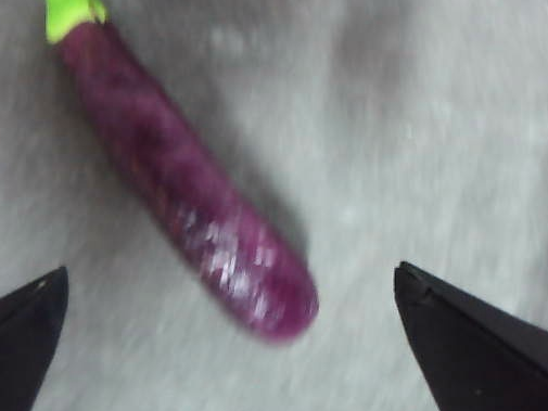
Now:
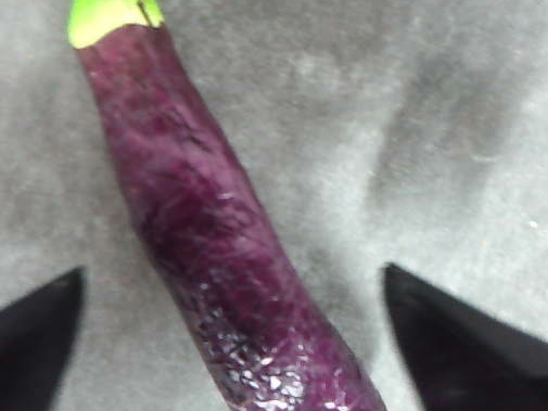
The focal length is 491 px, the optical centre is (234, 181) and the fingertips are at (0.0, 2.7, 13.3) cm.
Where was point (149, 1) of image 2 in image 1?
[96, 6]
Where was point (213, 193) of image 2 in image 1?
[156, 124]
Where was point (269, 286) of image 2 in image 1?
[203, 184]
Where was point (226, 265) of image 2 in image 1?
[171, 169]
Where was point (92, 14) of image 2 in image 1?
[60, 18]
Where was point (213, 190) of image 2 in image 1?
[156, 122]
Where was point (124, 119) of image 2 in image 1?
[90, 84]
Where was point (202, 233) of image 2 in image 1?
[152, 150]
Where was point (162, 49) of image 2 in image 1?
[109, 34]
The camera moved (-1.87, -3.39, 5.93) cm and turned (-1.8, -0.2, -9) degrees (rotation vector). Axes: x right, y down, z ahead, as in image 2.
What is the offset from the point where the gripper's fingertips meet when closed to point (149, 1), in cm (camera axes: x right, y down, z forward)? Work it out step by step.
In image 1: (96, 6)
Lens distortion: small
With the camera's turn undone = (96, 6) rotated by (1.8, 0.2, 9) degrees = (127, -31)
Shift in y = -31 − 1 = -32 px
Pixels from centre = -31 − 181 = -212 px
Depth = (focal length × move down − pixels from centre × move ahead) ÷ shift = (491 × (-3.39) − (-212) × 5.93) ÷ (-32) = (-1664.49 − (-1257.16)) ÷ (-32) = -407.33 ÷ (-32) = 12.7 cm
Right of the camera = (x − centre x) × depth ÷ focal length = (149 − 234) × 12.7 ÷ 491 = -2.2 cm
Down from the camera = (y − centre y) × depth ÷ focal length = (1 − 181) × 12.7 ÷ 491 = -4.7 cm
From the fingertips = (right, down, depth) − fingertips = (-2.2, -4.7, 12.7) − (0.0, 2.7, 13.3) = (-2.2, -7.4, -0.6) cm
Is that point where the fingertips would close? no
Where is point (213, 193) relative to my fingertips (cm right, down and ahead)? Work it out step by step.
In image 1: (156, 124)
Lens distortion: small
With the camera's turn undone = (156, 124) rotated by (1.8, 0.2, 9) degrees = (169, 97)
Shift in y = 97 − 193 = -96 px
Pixels from centre = 97 − 181 = -84 px
Depth = (focal length × move down − pixels from centre × move ahead) ÷ shift = (491 × (-3.39) − (-84) × 5.93) ÷ (-96) = (-1664.49 − (-498.12)) ÷ (-96) = -1166.37 ÷ (-96) = 12.1 cm
Right of the camera = (x − centre x) × depth ÷ focal length = (213 − 234) × 12.1 ÷ 491 = -0.5 cm
Down from the camera = (y − centre y) × depth ÷ focal length = (193 − 181) × 12.1 ÷ 491 = 0.3 cm
From the fingertips = (right, down, depth) − fingertips = (-0.5, 0.3, 12.1) − (0.0, 2.7, 13.3) = (-0.5, -2.4, -1.2) cm
Is that point where the fingertips would close? no
